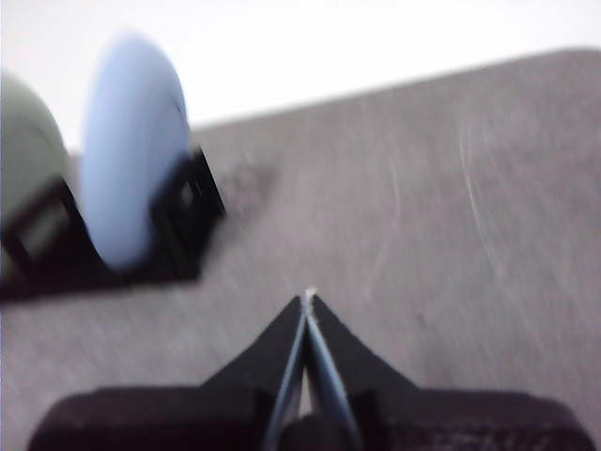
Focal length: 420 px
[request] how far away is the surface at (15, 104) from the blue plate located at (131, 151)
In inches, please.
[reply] 6
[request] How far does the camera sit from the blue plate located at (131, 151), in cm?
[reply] 32
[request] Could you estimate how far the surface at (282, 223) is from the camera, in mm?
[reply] 439
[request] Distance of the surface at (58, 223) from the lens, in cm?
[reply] 45
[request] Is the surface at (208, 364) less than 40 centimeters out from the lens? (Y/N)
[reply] Y.
